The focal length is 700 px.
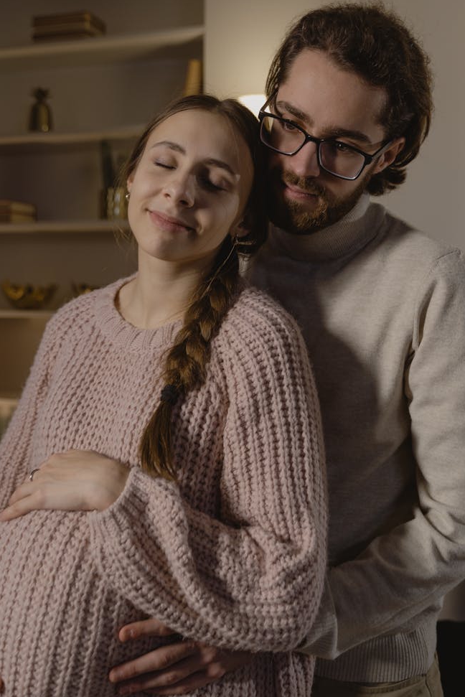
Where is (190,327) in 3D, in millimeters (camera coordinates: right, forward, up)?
(-63, 1051, 31)

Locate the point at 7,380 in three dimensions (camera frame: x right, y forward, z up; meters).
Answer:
(-1.17, 3.66, -0.16)

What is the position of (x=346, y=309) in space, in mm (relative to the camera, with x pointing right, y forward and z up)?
(188, 1143, 64)

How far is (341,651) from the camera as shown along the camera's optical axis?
104cm

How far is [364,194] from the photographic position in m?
1.21

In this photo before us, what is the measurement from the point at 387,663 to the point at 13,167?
3144mm

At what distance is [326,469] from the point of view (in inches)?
42.1

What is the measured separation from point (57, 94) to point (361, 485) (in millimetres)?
2987

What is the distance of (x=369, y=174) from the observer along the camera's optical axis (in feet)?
4.02

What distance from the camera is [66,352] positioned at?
119 centimetres

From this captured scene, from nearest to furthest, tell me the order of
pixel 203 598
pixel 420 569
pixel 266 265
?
pixel 203 598, pixel 420 569, pixel 266 265

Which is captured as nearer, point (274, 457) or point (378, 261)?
point (274, 457)

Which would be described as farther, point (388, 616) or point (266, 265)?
point (266, 265)

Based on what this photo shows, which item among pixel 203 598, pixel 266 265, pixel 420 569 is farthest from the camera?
pixel 266 265

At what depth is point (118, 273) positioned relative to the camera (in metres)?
3.36

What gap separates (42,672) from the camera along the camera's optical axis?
36.7 inches

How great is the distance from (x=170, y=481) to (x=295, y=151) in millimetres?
565

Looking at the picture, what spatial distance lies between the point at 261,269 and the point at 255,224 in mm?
94

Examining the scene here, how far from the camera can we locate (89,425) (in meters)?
1.08

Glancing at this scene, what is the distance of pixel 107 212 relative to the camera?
3.20m

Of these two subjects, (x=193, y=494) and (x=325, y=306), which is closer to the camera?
(x=193, y=494)

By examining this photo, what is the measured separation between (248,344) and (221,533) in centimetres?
26

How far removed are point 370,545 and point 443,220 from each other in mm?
2031
